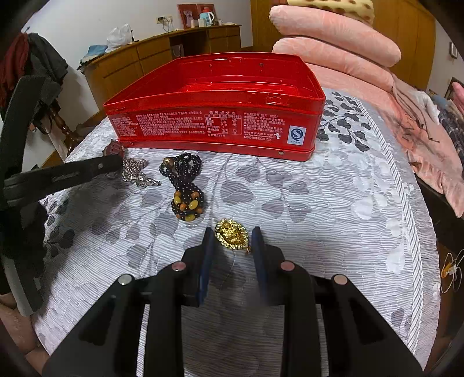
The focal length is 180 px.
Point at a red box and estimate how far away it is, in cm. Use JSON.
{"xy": [257, 103], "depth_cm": 13.1}
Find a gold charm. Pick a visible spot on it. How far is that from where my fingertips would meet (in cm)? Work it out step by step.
Where the fingertips would meet: at (234, 239), depth ≈ 12.9 cm
Gold charm: at (231, 233), depth ≈ 12.3 cm
Ahead = object depth - fingertip depth = 12.3 - 12.9 = -0.6 cm
Right of the fingertips ≈ -0.2 cm
Down from the fingertips ≈ -0.6 cm
Total distance = sqrt(ahead^2 + right^2 + down^2) = sqrt((-0.6)^2 + (-0.2)^2 + (-0.6)^2) = 0.9 cm
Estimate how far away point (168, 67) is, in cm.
26.5
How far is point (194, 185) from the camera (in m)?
0.143
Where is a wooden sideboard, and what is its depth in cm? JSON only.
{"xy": [118, 68], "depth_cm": 97.4}
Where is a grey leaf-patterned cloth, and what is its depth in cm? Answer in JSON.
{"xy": [348, 211], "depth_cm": 12.9}
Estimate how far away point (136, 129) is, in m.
0.176
